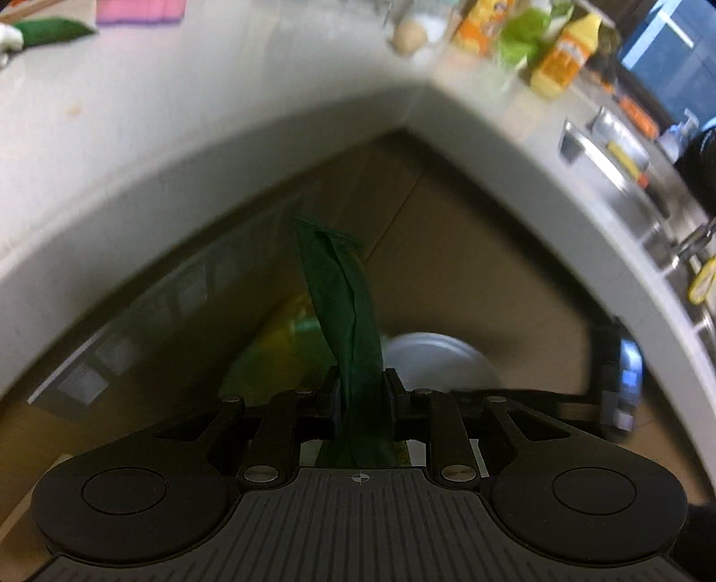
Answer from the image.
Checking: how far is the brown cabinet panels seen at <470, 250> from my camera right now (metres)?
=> Roughly 0.346 metres from the viewpoint.
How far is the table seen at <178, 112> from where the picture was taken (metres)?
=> Close to 0.127 metres.
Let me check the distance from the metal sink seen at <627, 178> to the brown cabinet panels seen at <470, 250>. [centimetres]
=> Just about 54.0 centimetres.
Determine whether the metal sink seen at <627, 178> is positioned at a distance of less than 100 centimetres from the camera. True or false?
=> True
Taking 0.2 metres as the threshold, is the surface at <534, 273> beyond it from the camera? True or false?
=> True
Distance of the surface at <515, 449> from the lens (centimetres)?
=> 6.6 centimetres or so.
